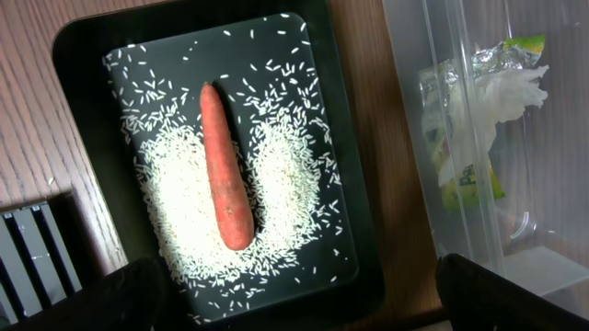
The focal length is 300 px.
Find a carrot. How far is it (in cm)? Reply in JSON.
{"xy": [227, 189], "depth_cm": 23.9}
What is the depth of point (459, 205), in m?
0.243
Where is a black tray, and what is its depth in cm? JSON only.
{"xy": [317, 306], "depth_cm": 27.7}
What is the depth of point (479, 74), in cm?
23.6
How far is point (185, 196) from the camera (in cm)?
25.4
